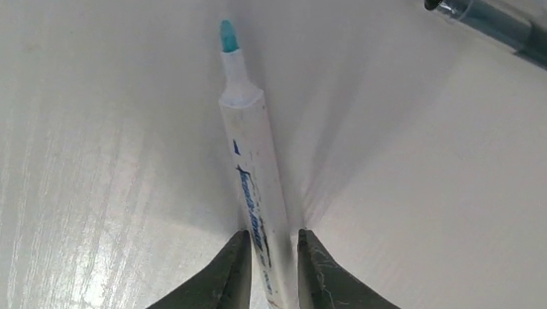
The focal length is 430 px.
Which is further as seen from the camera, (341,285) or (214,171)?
(214,171)

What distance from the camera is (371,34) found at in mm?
121

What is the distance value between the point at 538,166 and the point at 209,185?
0.12 metres

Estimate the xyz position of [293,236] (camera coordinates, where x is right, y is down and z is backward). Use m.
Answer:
(0.007, 0.030, -0.153)

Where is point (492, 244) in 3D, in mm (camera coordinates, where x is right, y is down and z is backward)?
(91, 37, -172)

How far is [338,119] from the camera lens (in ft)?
0.43

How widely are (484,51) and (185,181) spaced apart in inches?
3.91

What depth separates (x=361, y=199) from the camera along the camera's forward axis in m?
0.15

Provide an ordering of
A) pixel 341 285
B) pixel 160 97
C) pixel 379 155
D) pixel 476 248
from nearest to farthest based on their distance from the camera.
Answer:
pixel 341 285 → pixel 160 97 → pixel 379 155 → pixel 476 248

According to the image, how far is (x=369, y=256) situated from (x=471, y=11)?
0.304 feet

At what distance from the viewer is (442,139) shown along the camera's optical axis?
142 millimetres

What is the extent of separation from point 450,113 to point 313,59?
0.165 ft

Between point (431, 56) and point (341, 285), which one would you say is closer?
point (341, 285)

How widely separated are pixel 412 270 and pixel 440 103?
0.07 metres

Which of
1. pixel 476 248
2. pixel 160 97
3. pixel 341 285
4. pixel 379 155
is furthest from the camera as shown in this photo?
pixel 476 248

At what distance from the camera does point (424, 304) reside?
7.27 inches

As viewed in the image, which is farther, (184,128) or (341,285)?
(184,128)

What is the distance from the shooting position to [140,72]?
0.382ft

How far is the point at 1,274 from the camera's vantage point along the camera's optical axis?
141 millimetres

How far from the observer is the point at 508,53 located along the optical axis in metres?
0.13

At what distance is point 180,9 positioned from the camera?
0.11 metres

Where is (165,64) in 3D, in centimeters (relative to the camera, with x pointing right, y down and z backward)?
(-2.9, -2.4, -11.7)
